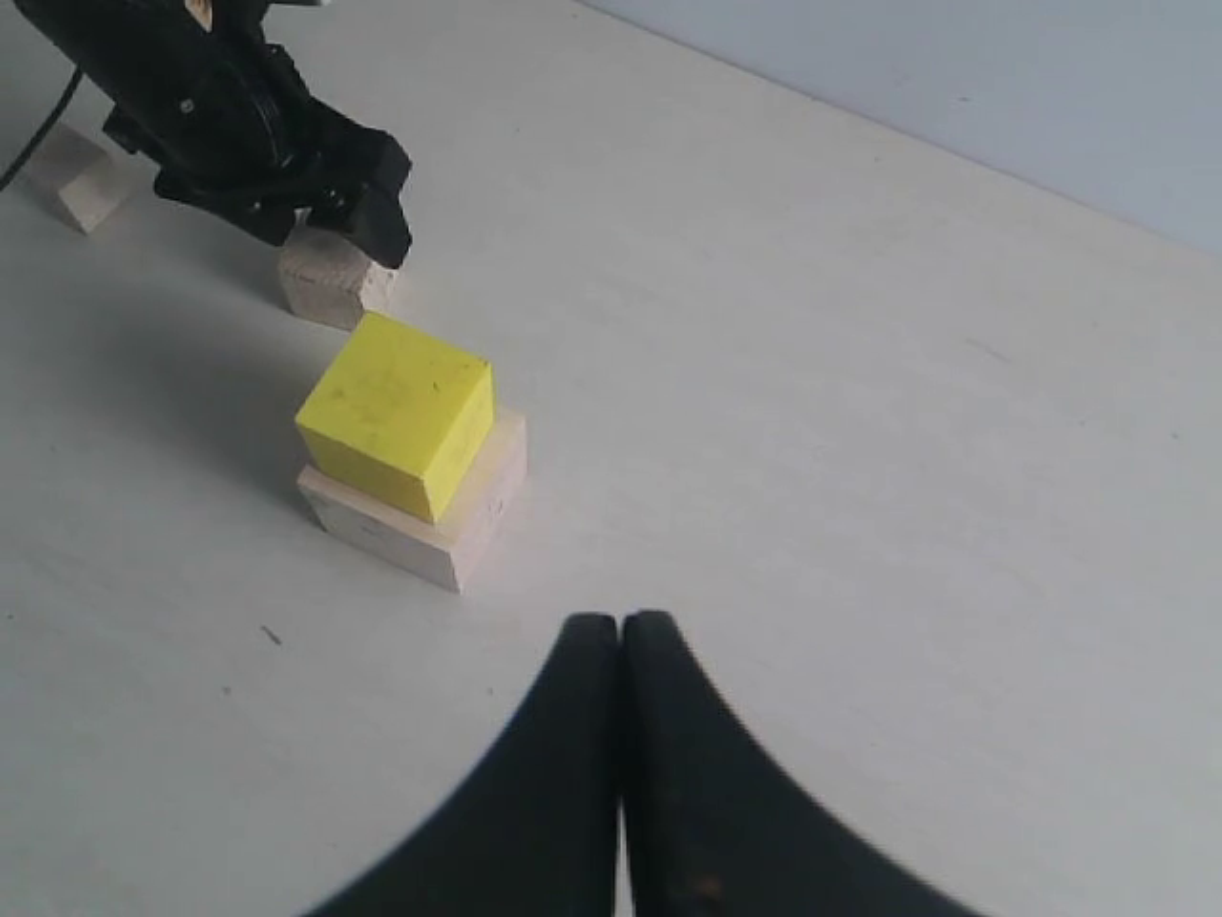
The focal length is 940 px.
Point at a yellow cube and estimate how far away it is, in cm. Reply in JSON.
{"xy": [396, 421], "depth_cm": 39.5}
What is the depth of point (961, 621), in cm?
51.6
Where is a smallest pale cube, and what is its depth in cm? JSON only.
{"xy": [73, 172], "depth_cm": 55.6}
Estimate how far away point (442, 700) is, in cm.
48.1
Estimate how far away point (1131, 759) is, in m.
0.491
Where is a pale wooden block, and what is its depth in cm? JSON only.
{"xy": [333, 281], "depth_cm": 53.2}
